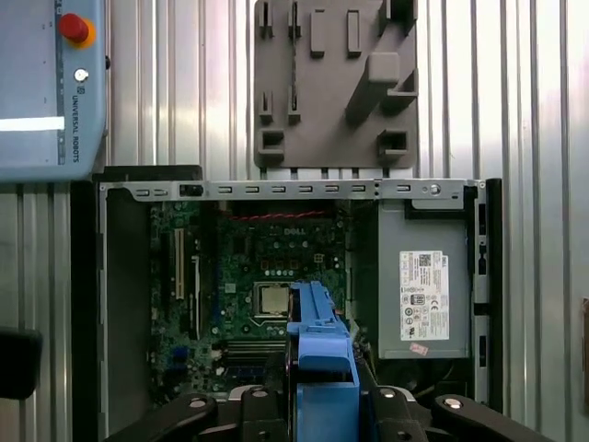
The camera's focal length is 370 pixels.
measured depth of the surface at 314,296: 8.3 inches
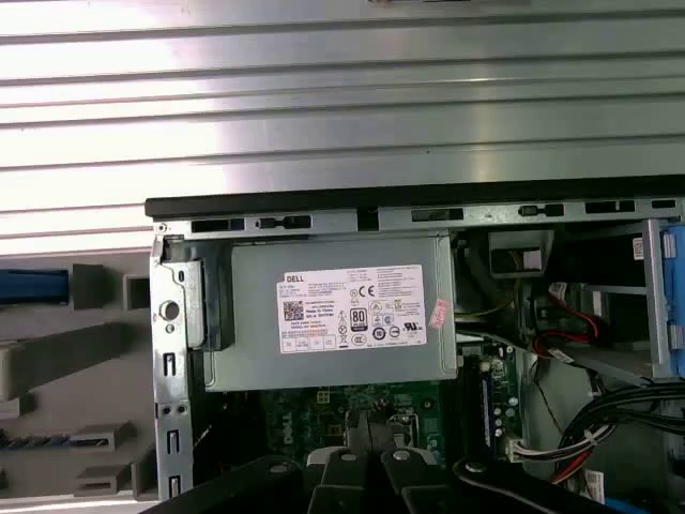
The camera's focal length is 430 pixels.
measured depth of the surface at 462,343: 14.5 inches
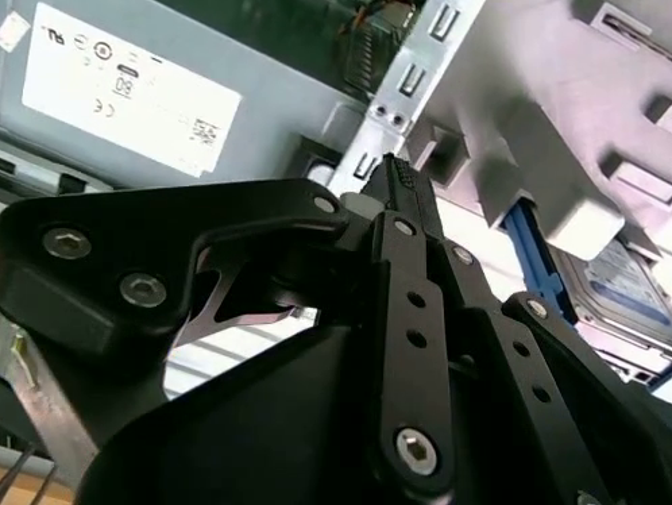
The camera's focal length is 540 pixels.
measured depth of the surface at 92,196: 3.5 inches
